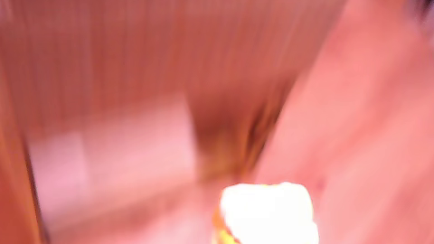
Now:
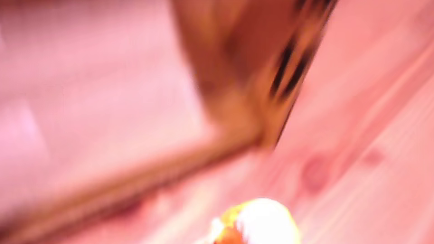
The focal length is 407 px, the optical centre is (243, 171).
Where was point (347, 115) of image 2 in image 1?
[305, 150]
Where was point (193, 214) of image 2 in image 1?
[181, 216]
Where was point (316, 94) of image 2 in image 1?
[284, 132]
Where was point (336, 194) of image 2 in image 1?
hidden
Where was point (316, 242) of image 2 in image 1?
out of view
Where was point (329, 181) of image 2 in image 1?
hidden
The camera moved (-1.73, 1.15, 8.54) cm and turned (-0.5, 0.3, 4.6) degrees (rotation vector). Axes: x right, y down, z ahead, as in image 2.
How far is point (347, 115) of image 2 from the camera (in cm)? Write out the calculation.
Same point in image 1: (305, 150)
Lens distortion: small
Corrected for the turn = (305, 150) rotated by (0.5, -0.3, -4.6) degrees = (301, 142)
Disparity in x = 301 − 347 = -46 px
Pixels from centre = 301 − 243 = 58 px
Depth = (focal length × move right − pixels from centre × move ahead) ÷ disparity = (407 × (-1.73) − 58 × 8.54) ÷ (-46) = (-704.11 − 495.32) ÷ (-46) = -1199.43 ÷ (-46) = 26.1 cm
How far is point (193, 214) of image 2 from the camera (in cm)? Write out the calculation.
Same point in image 1: (181, 216)
Lens distortion: small
Corrected for the turn = (181, 216) rotated by (0.5, -0.3, -4.6) degrees = (183, 217)
Disparity in x = 183 − 193 = -10 px
Pixels from centre = 183 − 243 = -60 px
Depth = (focal length × move right − pixels from centre × move ahead) ÷ disparity = (407 × (-1.73) − (-60) × 8.54) ÷ (-10) = (-704.11 − (-512.4)) ÷ (-10) = -191.71 ÷ (-10) = 19.2 cm
